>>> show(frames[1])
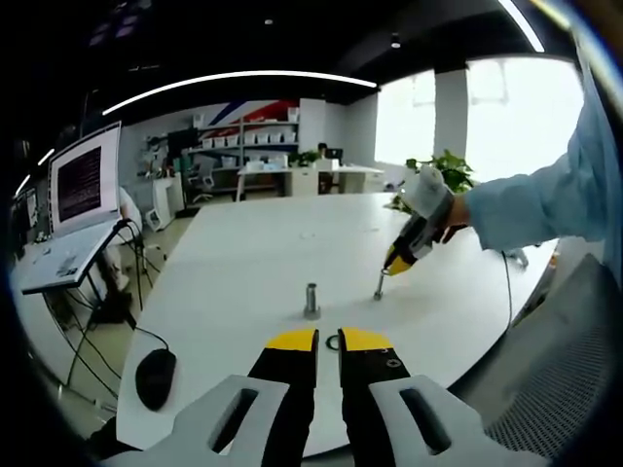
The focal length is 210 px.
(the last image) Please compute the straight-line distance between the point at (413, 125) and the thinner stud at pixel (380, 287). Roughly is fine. Roughly 3.7m
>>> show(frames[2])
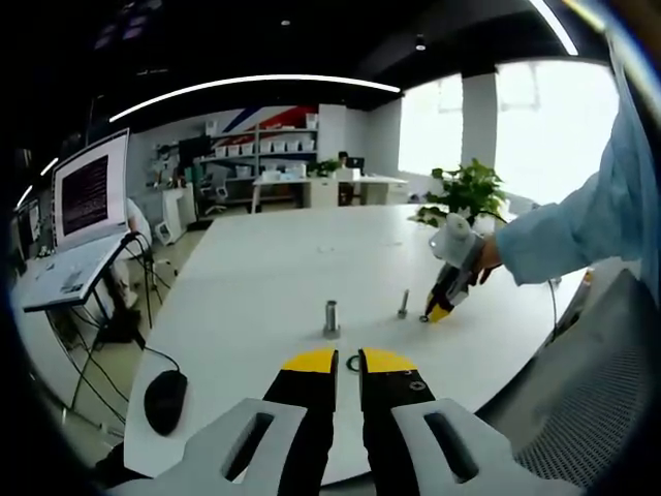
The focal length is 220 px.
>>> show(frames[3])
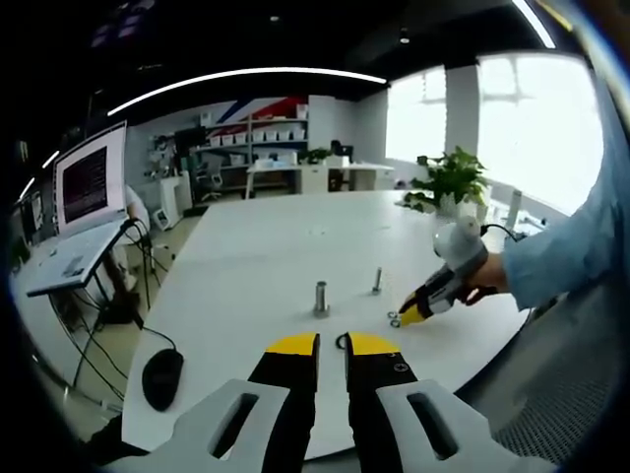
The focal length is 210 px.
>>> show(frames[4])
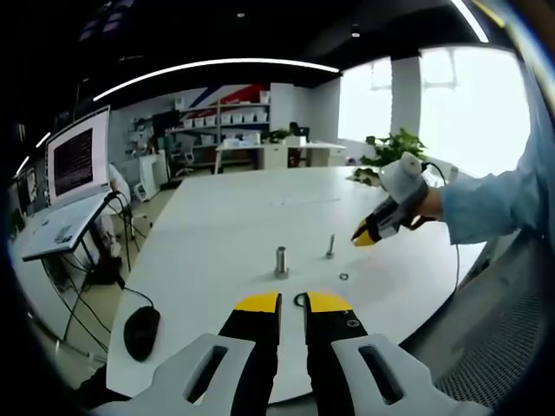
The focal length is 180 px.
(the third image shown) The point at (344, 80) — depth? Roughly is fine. Roughly 4.3m
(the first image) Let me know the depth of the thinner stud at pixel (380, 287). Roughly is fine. Roughly 0.4m
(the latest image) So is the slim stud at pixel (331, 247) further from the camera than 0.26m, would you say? Yes
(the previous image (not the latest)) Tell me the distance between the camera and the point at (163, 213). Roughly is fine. Roughly 1.7m
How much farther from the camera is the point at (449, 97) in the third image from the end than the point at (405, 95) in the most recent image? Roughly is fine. 0.5m
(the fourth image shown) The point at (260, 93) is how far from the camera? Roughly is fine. Roughly 4.5m
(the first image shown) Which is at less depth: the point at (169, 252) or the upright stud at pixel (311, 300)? The upright stud at pixel (311, 300)
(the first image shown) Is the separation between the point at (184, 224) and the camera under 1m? No
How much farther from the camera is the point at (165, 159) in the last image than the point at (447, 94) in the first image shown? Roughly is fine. 1.0m
